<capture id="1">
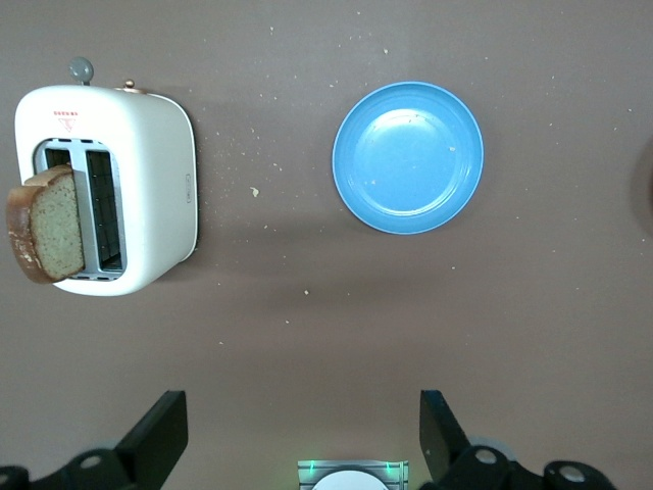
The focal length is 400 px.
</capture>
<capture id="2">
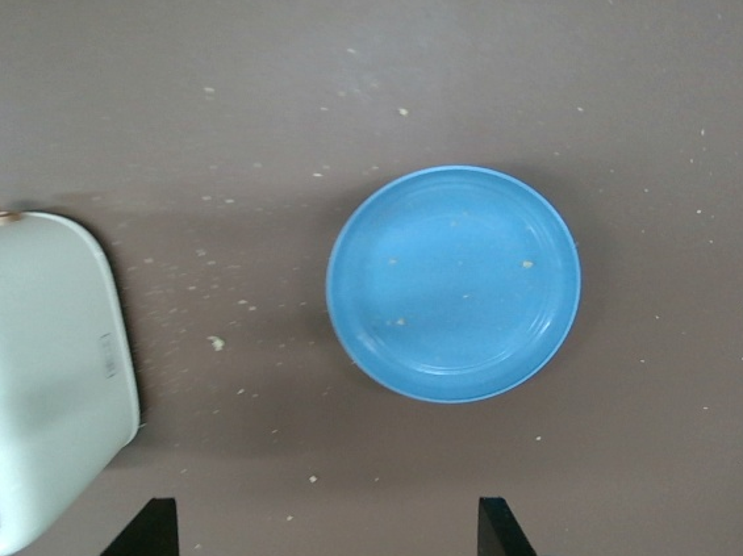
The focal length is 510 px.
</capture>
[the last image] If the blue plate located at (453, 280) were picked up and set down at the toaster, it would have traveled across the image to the left.
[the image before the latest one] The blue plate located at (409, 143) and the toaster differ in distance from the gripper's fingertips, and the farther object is the blue plate.
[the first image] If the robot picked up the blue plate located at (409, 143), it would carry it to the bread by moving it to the left in the frame.
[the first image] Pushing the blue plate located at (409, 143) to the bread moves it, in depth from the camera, closer
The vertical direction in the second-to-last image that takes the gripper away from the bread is down.
